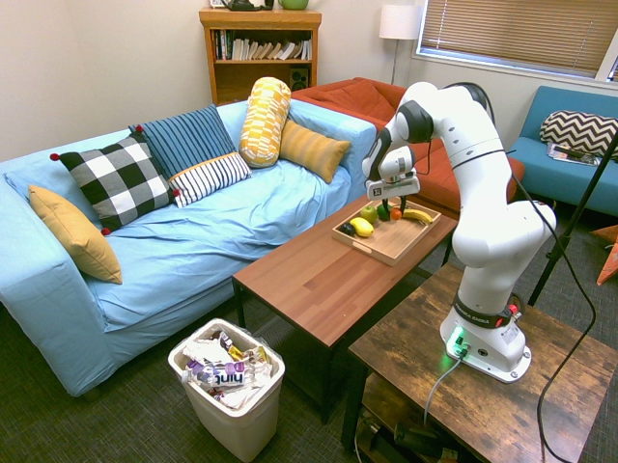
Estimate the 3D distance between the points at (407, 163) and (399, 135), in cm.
19.6
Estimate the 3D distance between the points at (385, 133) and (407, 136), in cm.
6.9
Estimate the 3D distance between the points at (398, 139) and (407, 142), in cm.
2.7
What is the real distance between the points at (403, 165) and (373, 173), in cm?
10.5
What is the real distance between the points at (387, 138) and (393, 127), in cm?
3.4
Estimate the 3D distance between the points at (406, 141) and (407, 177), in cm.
31.8
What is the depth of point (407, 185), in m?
1.446
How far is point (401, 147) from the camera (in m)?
1.135
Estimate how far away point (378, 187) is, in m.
1.451
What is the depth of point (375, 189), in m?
1.453
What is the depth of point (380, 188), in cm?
145.3
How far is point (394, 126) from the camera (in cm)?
111.2
